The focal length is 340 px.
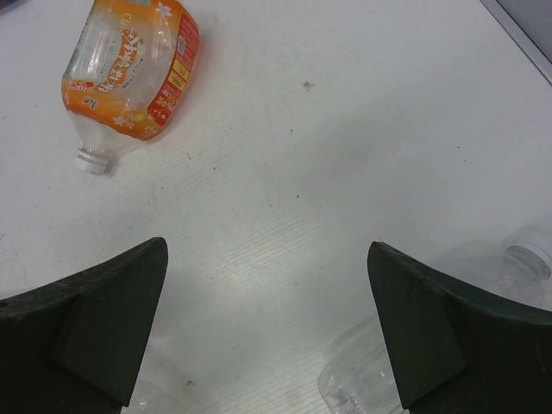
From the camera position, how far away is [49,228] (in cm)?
38.1

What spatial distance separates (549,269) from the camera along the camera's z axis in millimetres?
247

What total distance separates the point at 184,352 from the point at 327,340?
137mm

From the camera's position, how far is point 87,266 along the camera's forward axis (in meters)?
0.36

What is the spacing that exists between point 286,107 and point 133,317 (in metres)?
0.28

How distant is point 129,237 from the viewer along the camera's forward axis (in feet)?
1.17

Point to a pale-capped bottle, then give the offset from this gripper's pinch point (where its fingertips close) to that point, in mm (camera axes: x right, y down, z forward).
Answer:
(486, 269), offset (179, 34, 130)

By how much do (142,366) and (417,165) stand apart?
0.32 metres

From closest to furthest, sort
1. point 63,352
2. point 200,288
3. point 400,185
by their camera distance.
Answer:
point 63,352 < point 400,185 < point 200,288

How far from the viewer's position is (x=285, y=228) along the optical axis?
323 mm

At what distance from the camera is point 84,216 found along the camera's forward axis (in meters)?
0.37

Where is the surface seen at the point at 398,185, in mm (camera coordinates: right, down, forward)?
(113, -19, 307)

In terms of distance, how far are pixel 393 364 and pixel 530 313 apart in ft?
0.19

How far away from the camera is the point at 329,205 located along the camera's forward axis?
318mm

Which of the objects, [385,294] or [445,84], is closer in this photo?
[385,294]

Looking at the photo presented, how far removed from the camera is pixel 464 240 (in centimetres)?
28.7

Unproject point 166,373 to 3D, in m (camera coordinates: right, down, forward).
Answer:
(-0.103, 0.161, 0.322)
